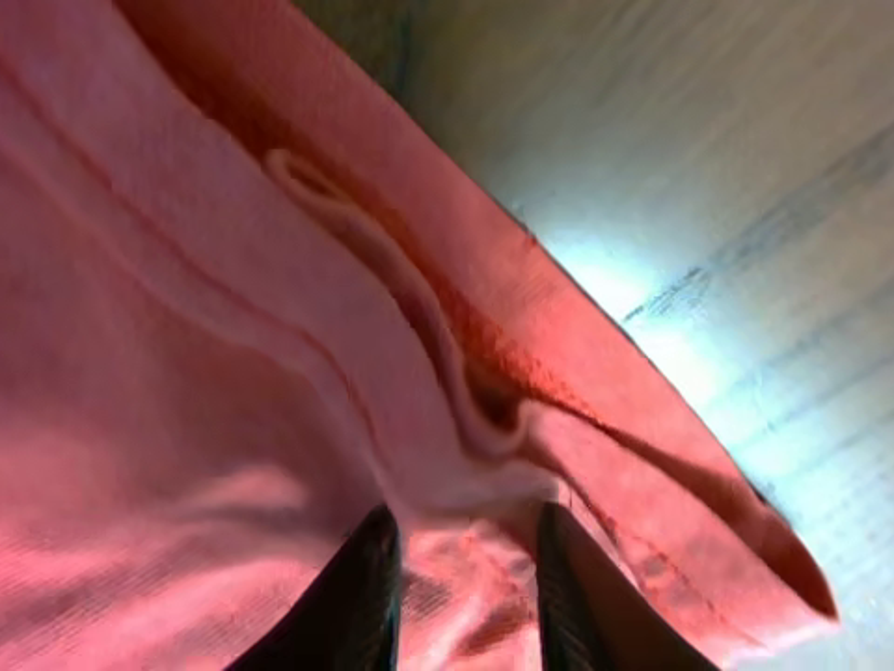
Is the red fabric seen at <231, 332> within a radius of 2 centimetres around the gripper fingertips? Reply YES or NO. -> NO
